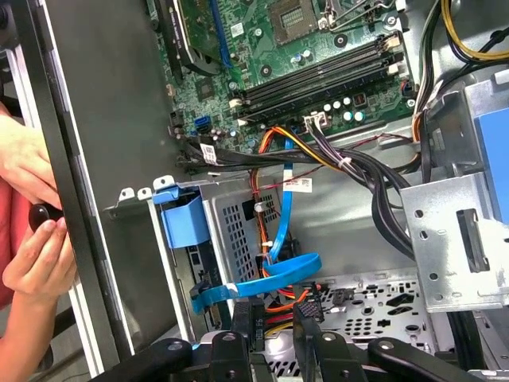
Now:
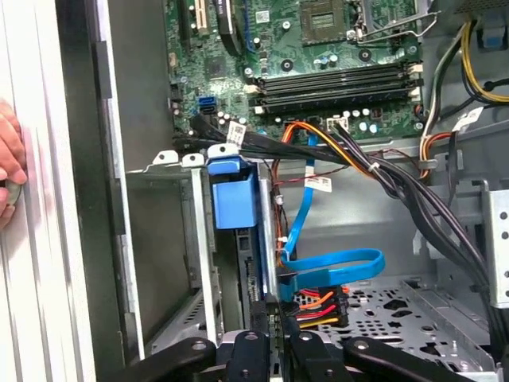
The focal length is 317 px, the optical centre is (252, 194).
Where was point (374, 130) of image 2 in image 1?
[359, 118]
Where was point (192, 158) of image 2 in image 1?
[144, 192]
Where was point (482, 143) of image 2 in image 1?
[441, 123]
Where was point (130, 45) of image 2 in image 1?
[112, 97]
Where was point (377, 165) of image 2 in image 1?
[347, 159]
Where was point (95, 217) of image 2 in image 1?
[82, 248]
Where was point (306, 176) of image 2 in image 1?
[284, 180]
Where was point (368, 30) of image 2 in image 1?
[337, 14]
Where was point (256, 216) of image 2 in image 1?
[206, 233]
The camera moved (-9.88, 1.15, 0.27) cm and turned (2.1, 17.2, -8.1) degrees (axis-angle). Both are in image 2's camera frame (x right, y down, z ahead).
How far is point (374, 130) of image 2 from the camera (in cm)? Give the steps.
Same point in image 1: (359, 118)
Lens distortion: small
With the camera's turn undone = (359, 118) rotated by (-2.1, -17.2, 8.1) degrees = (268, 142)
Shift in x = 268 − 374 = -106 px
Pixels from centre = 268 − 252 = 16 px
Depth = (focal length × move right − pixels from centre × move ahead) / shift = (317 × (-9.88) − 16 × 0.27) / (-106) = (-3131.96 − 4.32) / (-106) = -3136.28 / (-106) = 29.6 cm
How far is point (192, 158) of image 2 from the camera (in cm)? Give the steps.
Same point in image 1: (144, 192)
Lens distortion: small
With the camera's turn undone = (144, 192) rotated by (-2.1, -17.2, 8.1) degrees = (23, 179)
Shift in x = 23 − 192 = -169 px
Pixels from centre = 23 − 252 = -229 px
Depth = (focal length × move right − pixels from centre × move ahead) / shift = (317 × (-9.88) − (-229) × 0.27) / (-169) = (-3131.96 − (-61.83)) / (-169) = -3070.13 / (-169) = 18.2 cm
